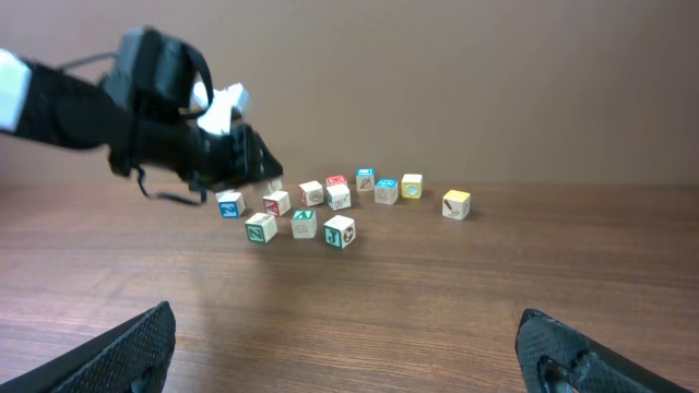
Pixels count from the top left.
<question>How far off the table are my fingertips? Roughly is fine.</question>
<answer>7 in</answer>
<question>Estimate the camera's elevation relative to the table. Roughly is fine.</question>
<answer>10 in</answer>
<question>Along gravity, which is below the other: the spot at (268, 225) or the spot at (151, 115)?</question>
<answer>The spot at (268, 225)</answer>
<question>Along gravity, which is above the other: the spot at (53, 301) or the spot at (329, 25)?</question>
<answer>The spot at (329, 25)</answer>
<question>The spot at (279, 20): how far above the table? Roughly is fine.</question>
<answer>11 in</answer>
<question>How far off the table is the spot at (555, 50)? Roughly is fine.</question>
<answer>8 in</answer>
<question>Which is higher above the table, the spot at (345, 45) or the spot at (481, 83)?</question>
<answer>The spot at (345, 45)</answer>
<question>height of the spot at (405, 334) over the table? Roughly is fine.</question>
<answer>0 in</answer>
